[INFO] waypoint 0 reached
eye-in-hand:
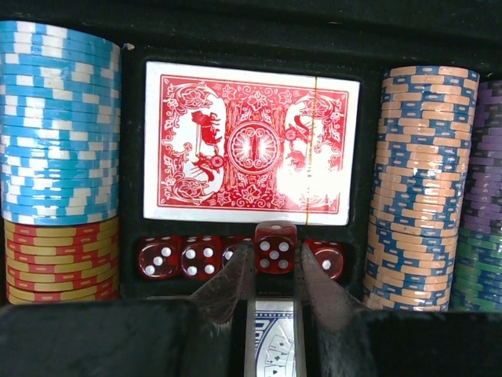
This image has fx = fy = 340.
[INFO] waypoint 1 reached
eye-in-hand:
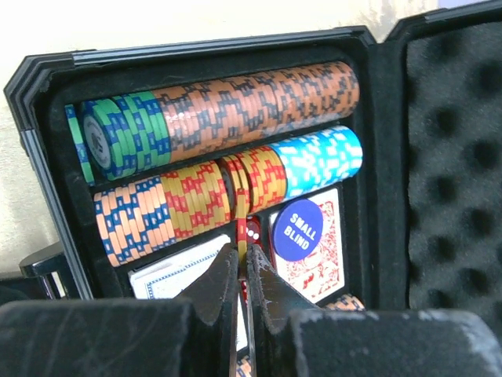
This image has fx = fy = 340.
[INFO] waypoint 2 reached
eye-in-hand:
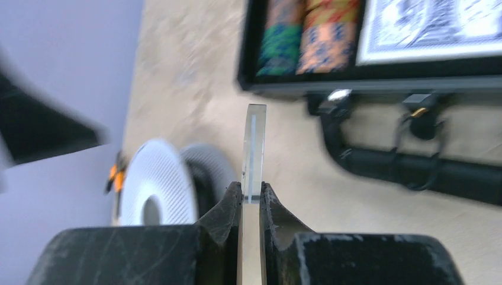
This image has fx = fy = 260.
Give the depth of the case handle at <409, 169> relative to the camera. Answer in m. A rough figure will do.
0.17 m

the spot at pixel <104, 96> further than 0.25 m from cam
yes

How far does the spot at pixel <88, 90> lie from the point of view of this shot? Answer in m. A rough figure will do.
0.56 m

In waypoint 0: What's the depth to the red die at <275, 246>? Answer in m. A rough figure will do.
0.14 m

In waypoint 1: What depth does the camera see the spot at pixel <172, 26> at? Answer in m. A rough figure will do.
0.20 m

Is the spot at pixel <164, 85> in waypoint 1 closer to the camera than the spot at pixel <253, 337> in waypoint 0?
no

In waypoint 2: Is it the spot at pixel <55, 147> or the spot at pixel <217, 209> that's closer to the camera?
the spot at pixel <217, 209>

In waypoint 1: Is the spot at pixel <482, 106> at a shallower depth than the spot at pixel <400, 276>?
yes

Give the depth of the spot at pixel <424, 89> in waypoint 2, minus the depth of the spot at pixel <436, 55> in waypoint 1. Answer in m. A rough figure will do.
-0.08 m

